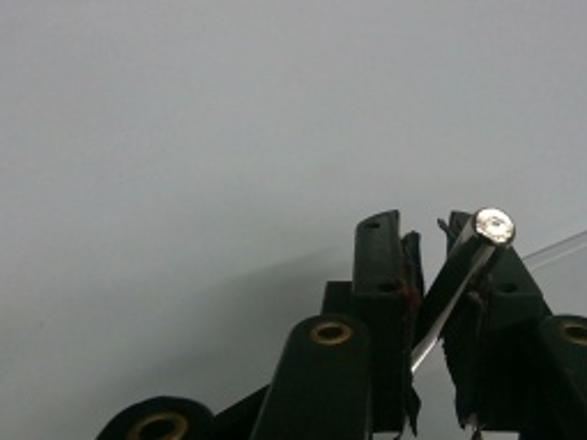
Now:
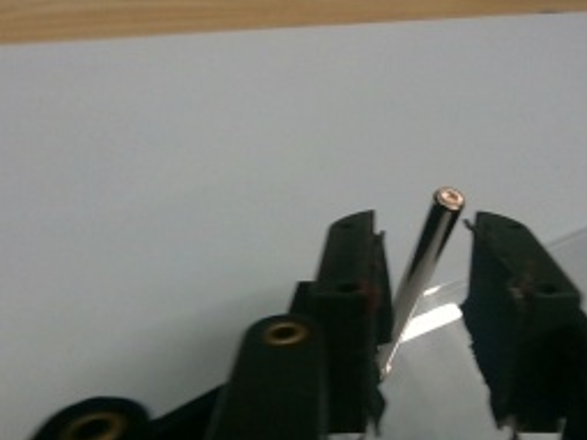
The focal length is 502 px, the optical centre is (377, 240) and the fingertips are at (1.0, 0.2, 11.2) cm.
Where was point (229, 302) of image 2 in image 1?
[242, 280]
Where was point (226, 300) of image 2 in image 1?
[237, 277]
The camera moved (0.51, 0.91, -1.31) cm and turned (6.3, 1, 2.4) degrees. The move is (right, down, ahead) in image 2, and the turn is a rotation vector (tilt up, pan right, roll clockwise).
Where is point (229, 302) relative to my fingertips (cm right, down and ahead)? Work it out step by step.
Same point in image 1: (242, 280)
Lens distortion: small
With the camera's turn undone = (242, 280) rotated by (-6.3, -1, -2.4) degrees = (233, 343)
Parallax in y = 343 − 302 = 41 px
Pixels from centre = 343 − 240 = 103 px
Depth = (focal length × move down − pixels from centre × move ahead) ÷ parallax = (502 × 0.91 − 103 × (-1.31)) ÷ 41 = (456.82 − (-134.93)) ÷ 41 = 591.75 ÷ 41 = 14.4 cm
Right of the camera = (x − centre x) × depth ÷ focal length = (229 − 377) × 14.4 ÷ 502 = -4.2 cm
Down from the camera = (y − centre y) × depth ÷ focal length = (302 − 240) × 14.4 ÷ 502 = 1.8 cm
From the fingertips = (right, down, depth) − fingertips = (-4.2, 1.8, 14.4) − (1.0, 0.2, 11.2) = (-5.2, 1.6, 3.2) cm
Would closing now pinch that exact spot? no
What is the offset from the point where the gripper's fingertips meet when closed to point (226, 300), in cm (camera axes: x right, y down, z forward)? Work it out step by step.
Same point in image 1: (237, 277)
Lens distortion: small
With the camera's turn undone = (237, 277) rotated by (-6.3, -1, -2.4) degrees = (228, 340)
Parallax in y = 340 − 300 = 40 px
Pixels from centre = 340 − 240 = 100 px
Depth = (focal length × move down − pixels from centre × move ahead) ÷ parallax = (502 × 0.91 − 100 × (-1.31)) ÷ 40 = (456.82 − (-131)) ÷ 40 = 587.82 ÷ 40 = 14.7 cm
Right of the camera = (x − centre x) × depth ÷ focal length = (226 − 377) × 14.7 ÷ 502 = -4.4 cm
Down from the camera = (y − centre y) × depth ÷ focal length = (300 − 240) × 14.7 ÷ 502 = 1.8 cm
From the fingertips = (right, down, depth) − fingertips = (-4.4, 1.8, 14.7) − (1.0, 0.2, 11.2) = (-5.4, 1.6, 3.5) cm
Would closing now pinch that exact spot? no
